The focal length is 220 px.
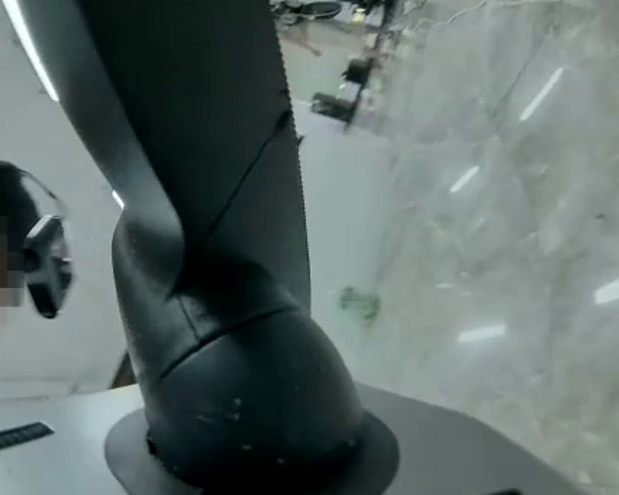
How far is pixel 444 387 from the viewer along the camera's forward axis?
1.333 ft

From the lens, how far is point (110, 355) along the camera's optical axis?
2.658m

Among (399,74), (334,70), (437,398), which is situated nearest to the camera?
(437,398)

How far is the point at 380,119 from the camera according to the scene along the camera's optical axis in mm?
1961

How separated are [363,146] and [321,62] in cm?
391.8

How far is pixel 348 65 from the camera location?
3796mm

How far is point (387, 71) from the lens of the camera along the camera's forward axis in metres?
2.171

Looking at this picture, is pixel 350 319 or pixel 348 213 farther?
pixel 348 213

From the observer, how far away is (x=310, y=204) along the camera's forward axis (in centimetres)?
109.7

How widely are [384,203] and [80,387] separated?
15.846 ft

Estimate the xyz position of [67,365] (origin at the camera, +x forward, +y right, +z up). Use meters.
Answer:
(1.690, -3.408, -1.737)

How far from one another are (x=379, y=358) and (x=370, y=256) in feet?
1.584

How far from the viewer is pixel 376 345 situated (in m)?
0.759

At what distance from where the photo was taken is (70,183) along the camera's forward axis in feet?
4.657

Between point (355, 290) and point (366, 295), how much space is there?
0.057 m

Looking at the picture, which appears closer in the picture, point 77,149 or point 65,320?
point 77,149

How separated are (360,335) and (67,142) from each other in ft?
9.637

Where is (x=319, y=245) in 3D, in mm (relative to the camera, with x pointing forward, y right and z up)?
(1007, 47, 10)

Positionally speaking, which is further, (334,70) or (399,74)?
(334,70)

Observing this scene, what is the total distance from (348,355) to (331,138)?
127.5cm

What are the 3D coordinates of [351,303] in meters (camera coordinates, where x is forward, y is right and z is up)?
(0.878, 0.173, -0.222)

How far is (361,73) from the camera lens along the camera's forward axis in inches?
150.41

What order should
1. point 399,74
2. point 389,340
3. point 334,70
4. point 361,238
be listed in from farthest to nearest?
point 334,70
point 399,74
point 361,238
point 389,340
